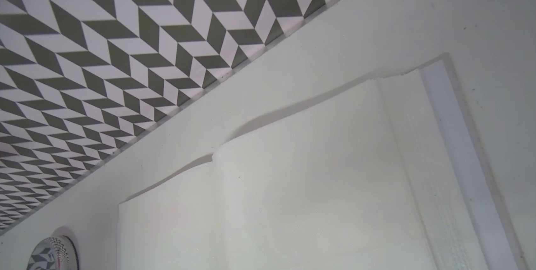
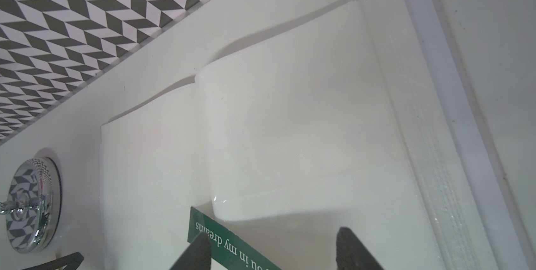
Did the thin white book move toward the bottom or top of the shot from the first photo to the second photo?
top
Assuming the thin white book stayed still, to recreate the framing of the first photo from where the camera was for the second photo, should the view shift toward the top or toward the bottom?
toward the top
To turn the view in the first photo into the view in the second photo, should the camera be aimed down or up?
down
